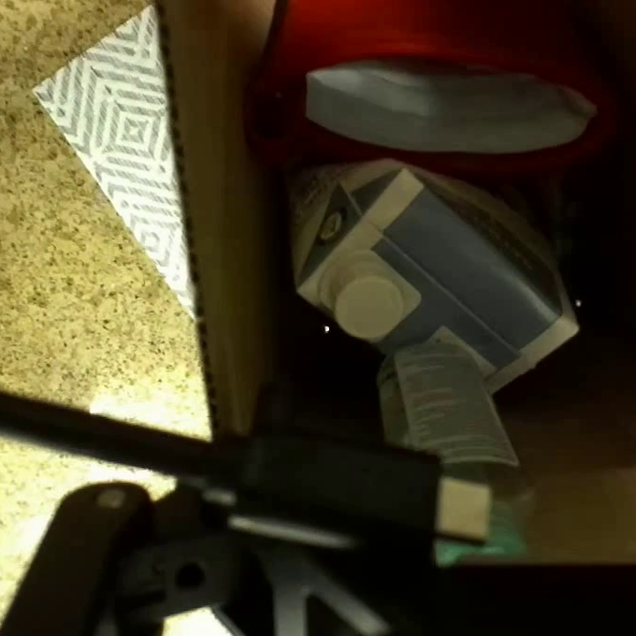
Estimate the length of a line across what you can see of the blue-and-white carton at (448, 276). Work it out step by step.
True size ~ 11.8 cm
Edges: (293, 222), (576, 321)
Size in pixels = sqrt((576 - 293)**2 + (321 - 222)**2) = 300 px
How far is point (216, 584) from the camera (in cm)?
11.7
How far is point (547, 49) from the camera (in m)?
0.279
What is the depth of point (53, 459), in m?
0.496
